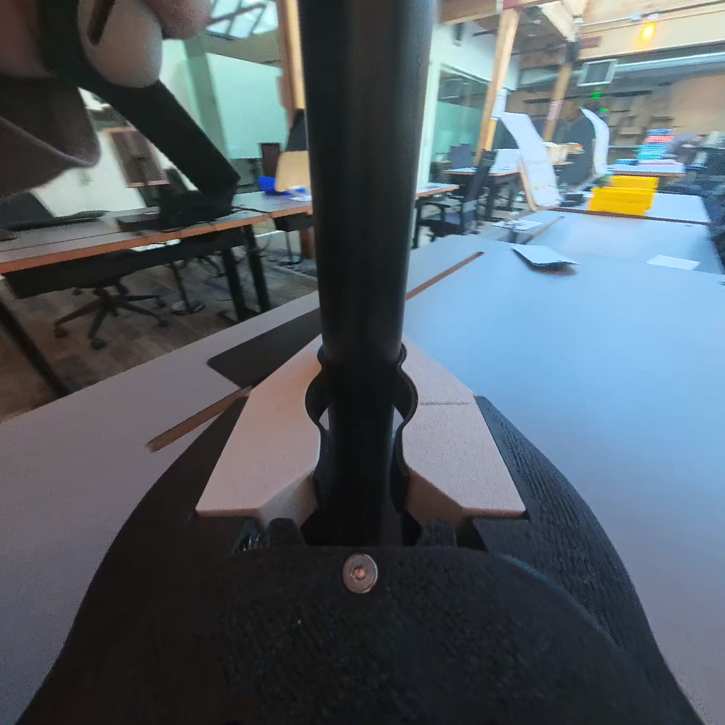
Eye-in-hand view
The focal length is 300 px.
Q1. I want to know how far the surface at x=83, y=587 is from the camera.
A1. 0.218 metres

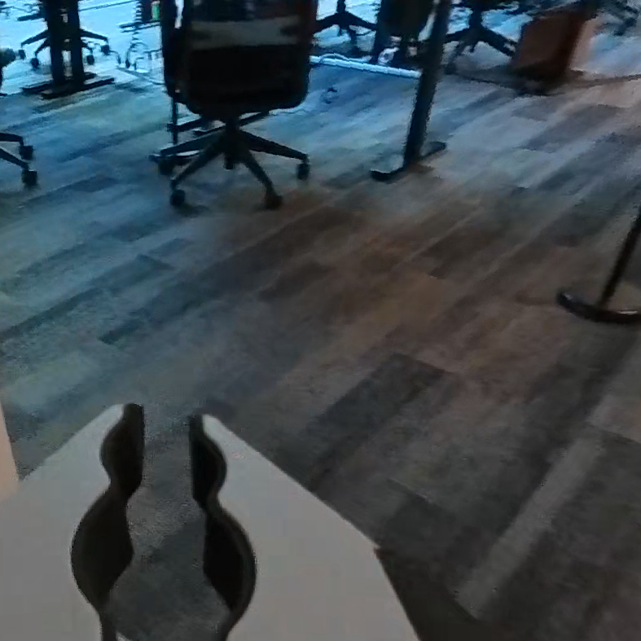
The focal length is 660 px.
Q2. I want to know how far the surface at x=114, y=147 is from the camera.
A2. 3.508 metres

